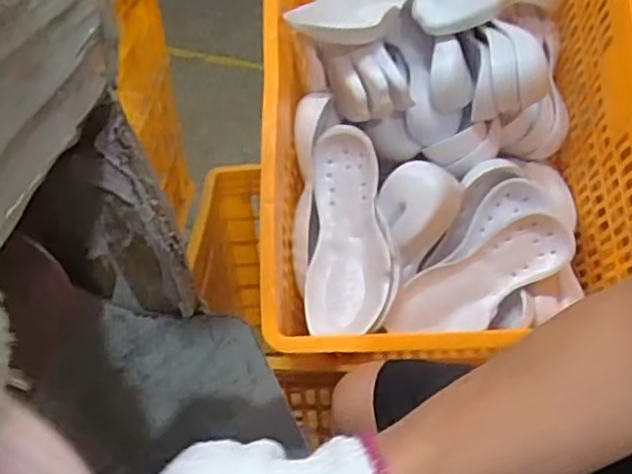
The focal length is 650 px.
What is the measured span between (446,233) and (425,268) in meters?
0.060

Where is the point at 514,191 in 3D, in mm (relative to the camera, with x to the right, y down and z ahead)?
(290, -67, 945)

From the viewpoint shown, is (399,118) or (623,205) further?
(399,118)

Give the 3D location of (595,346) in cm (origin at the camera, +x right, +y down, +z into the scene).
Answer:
(15.0, 5.9, 34.6)

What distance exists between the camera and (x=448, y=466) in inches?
12.38

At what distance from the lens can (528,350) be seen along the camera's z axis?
359mm

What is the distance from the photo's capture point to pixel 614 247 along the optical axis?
0.869 meters

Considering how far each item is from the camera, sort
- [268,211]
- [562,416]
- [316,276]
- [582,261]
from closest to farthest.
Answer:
[562,416]
[268,211]
[316,276]
[582,261]

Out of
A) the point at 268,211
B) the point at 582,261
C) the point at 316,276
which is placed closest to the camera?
the point at 268,211

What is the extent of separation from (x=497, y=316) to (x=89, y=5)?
711 millimetres

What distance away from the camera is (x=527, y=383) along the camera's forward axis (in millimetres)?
338

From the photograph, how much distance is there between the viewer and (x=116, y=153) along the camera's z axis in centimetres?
45.8

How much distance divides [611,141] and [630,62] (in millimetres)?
106

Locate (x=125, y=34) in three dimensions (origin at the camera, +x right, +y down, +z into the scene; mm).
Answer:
(-231, -245, 804)

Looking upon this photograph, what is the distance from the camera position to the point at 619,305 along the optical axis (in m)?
0.359

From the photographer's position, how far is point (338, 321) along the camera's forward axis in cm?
82.4

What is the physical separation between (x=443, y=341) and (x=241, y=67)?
6.792ft

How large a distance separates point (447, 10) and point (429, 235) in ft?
1.032

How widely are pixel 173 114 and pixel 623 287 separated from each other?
817mm

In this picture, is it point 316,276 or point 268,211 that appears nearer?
point 268,211

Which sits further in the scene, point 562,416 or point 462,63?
point 462,63

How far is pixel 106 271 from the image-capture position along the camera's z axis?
0.550m

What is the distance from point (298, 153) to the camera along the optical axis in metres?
0.916
